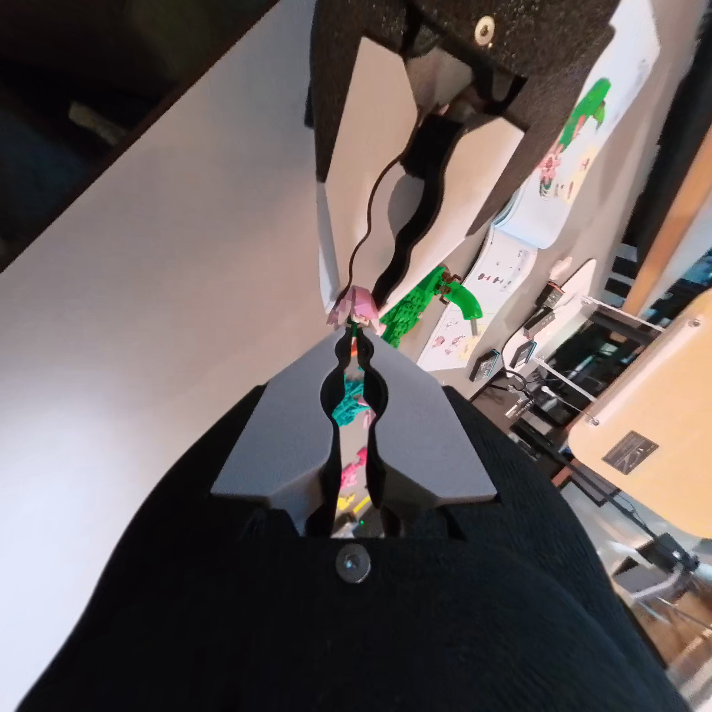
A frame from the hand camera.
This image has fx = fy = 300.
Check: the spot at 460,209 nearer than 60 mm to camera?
nope
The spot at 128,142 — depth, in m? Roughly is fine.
Somewhere near 0.14 m.
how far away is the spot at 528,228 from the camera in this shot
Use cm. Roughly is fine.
Approximately 33 cm.
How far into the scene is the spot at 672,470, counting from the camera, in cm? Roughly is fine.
It's about 46 cm away.
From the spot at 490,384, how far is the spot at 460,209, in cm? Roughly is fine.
It's about 59 cm.
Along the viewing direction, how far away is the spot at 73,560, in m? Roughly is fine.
Estimated at 0.26 m.
